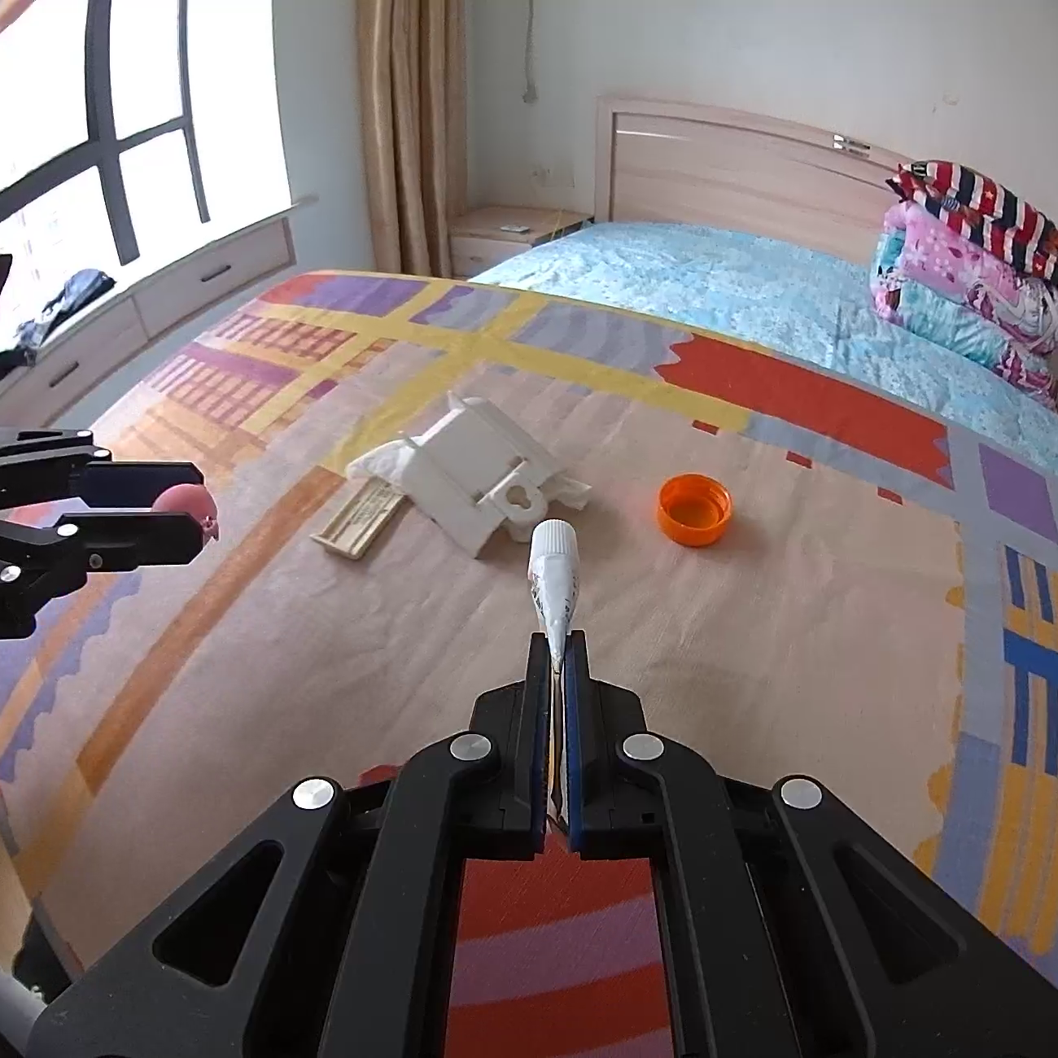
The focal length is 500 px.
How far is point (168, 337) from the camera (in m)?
1.018
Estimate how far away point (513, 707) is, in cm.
9.2
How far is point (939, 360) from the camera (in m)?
0.891
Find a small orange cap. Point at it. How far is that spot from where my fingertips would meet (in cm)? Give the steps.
Where the fingertips would meet: at (569, 671), depth ~ 12.9 cm
Small orange cap: at (695, 509), depth ~ 20.0 cm
Ahead = object depth - fingertip depth = 20.0 - 12.9 = 7.1 cm
Right of the fingertips ~ 5.2 cm
Down from the fingertips ~ -4.6 cm
Total distance = sqrt(ahead**2 + right**2 + down**2) = sqrt(7.1**2 + 5.2**2 + (-4.6)**2) = 9.9 cm
